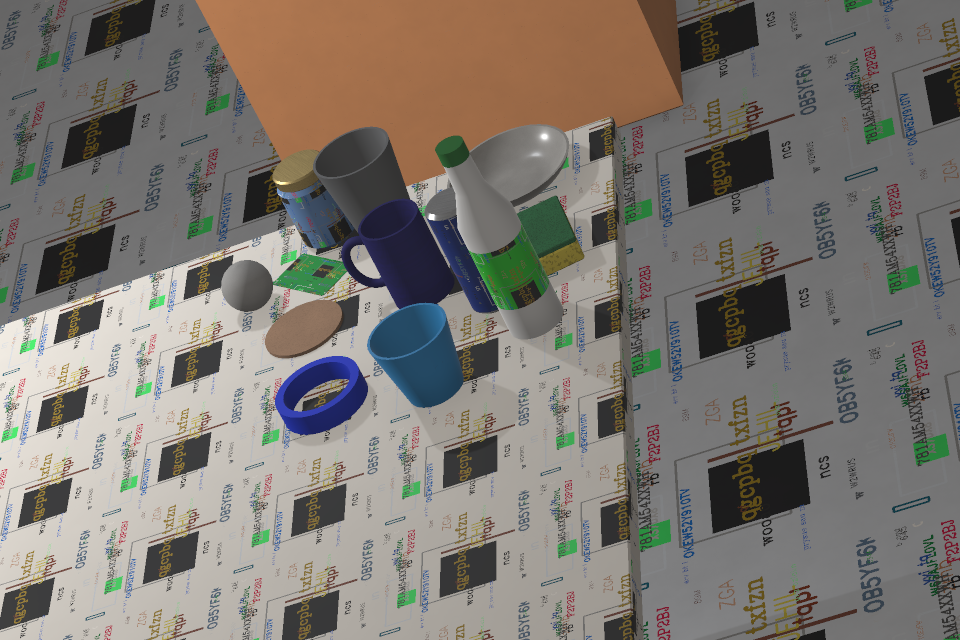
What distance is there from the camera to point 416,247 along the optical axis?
11.301 feet

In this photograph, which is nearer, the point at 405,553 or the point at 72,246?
the point at 405,553

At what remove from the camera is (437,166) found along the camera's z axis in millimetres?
4849

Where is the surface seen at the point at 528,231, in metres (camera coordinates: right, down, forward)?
(0.051, -0.093, 3.462)

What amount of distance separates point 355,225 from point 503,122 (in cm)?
122.9

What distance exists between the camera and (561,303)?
338.9cm

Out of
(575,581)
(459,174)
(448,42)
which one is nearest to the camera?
(575,581)

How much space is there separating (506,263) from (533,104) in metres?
1.50

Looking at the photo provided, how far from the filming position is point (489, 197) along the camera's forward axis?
3281 mm

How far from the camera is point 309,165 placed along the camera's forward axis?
11.858 ft

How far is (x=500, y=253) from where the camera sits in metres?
3.30

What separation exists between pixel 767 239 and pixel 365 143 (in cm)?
97.6

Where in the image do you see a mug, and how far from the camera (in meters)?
[401,254], 3.441 meters

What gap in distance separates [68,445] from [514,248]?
57.8 cm

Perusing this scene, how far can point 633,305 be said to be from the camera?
444.4 centimetres

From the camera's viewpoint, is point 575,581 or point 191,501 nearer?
point 575,581

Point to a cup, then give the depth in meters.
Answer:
[360,172], 3.537 meters

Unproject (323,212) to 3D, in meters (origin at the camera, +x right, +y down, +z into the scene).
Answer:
(-0.172, -0.118, 3.624)

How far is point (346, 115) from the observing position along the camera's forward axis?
4799 millimetres
